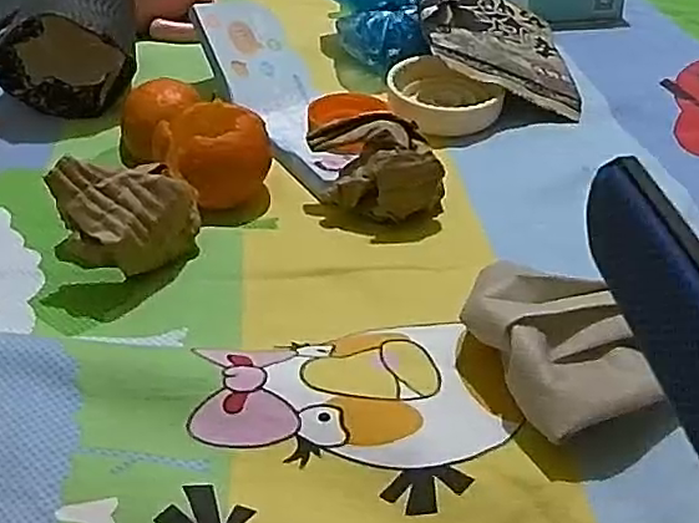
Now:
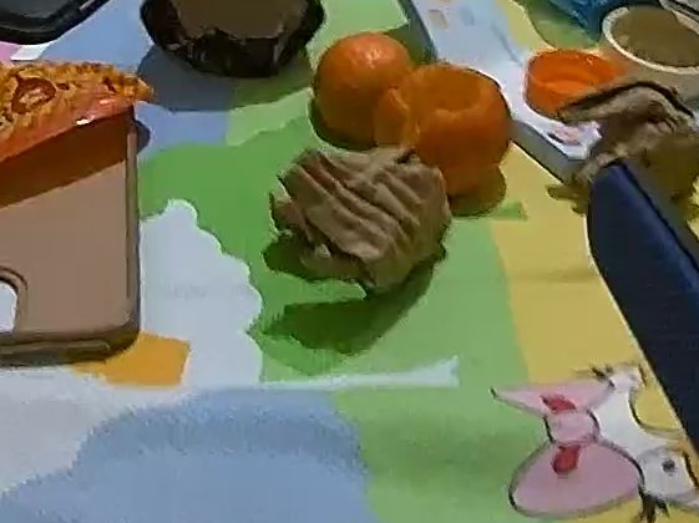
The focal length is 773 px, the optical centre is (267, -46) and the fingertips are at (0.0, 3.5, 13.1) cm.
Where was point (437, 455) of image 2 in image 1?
[138, 390]
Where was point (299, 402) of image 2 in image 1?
[43, 346]
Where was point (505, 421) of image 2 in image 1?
[196, 370]
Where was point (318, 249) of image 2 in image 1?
[74, 235]
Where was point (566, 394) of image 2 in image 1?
[252, 355]
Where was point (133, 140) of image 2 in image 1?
out of view
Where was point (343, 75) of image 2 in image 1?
[137, 111]
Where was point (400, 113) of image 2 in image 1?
[166, 139]
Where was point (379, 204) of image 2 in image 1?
[121, 201]
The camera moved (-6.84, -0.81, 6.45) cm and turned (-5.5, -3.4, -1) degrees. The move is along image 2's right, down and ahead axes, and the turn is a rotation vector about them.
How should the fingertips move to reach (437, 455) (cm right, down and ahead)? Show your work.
Match in image 1: (138, 390)
Lens distortion: too large to triangulate
Estimated depth ≈ 14.8 cm
Right of the camera ≈ 3.9 cm
Down from the camera ≈ 11.6 cm
From the fingertips = (right, down, depth) - fingertips = (3.9, 11.6, 14.8) - (0.0, 3.5, 13.1) = (3.9, 8.1, 1.7) cm
Between the fingers? no
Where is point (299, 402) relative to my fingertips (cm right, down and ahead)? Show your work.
Match in image 1: (43, 346)
Lens distortion: too large to triangulate
Estimated depth ≈ 16.5 cm
Right of the camera ≈ 0.8 cm
Down from the camera ≈ 10.9 cm
From the fingertips = (right, down, depth) - fingertips = (0.8, 10.9, 16.5) - (0.0, 3.5, 13.1) = (0.8, 7.4, 3.4) cm
Between the fingers? no
